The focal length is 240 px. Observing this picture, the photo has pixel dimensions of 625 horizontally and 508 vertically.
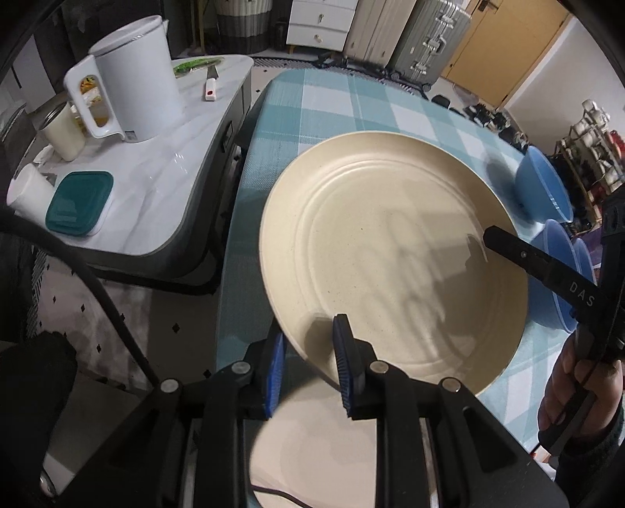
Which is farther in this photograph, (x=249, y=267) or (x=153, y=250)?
(x=153, y=250)

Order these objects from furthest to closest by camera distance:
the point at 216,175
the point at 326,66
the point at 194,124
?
1. the point at 326,66
2. the point at 216,175
3. the point at 194,124

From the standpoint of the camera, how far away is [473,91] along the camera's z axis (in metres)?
1.47

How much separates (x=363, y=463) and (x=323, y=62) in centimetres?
166.6

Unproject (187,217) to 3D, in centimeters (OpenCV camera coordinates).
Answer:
(-18.0, -6.1, 31.4)

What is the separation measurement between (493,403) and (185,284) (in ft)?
2.32

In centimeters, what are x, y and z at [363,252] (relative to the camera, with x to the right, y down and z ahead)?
(3.3, -0.4, 14.9)

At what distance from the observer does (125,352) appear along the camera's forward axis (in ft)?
1.65

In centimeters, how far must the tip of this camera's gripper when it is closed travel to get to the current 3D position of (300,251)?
4.1

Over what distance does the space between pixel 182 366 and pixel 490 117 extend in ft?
7.68

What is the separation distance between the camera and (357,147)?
0.529 ft

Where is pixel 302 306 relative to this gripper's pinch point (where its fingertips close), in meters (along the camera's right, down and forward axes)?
(-0.004, -0.010, -0.006)

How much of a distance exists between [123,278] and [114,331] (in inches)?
6.54

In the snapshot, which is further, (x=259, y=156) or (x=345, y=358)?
(x=259, y=156)

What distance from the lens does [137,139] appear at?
320 mm

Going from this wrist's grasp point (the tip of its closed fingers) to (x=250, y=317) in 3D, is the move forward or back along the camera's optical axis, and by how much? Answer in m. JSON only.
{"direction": "forward", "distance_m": 0.063}

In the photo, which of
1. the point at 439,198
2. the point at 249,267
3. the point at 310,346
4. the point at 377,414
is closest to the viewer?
the point at 377,414

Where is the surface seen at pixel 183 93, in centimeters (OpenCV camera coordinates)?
(-28.3, -36.9, 38.3)

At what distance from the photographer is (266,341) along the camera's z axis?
0.313ft

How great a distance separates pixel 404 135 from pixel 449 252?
0.10 meters

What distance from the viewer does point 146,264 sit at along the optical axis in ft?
0.99

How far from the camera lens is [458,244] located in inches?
6.35

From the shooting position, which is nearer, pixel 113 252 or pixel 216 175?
pixel 113 252

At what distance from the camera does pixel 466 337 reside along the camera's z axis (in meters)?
0.14

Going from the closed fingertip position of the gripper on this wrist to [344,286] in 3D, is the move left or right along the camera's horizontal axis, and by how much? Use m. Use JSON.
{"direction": "right", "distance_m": 0.020}

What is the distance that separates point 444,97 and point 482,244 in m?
1.69

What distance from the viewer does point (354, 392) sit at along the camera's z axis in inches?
2.71
